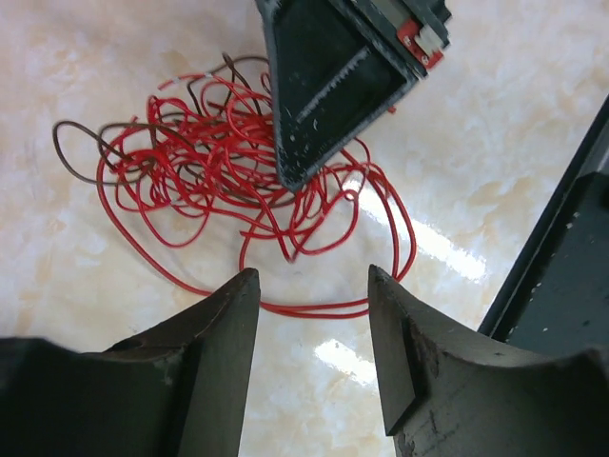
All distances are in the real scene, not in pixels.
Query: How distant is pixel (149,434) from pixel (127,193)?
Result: 21.5 cm
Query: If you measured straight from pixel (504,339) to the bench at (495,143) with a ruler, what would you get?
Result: 14.0 cm
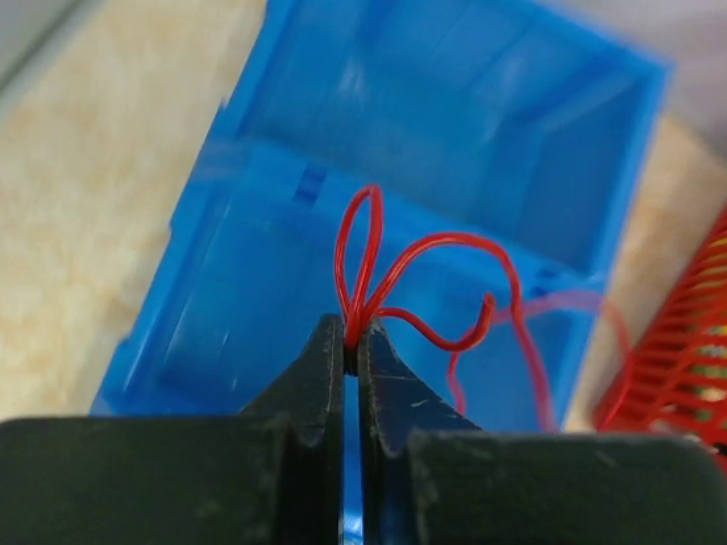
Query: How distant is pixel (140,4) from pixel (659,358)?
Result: 44.9 cm
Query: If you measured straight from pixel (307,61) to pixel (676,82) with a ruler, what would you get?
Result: 30.3 cm
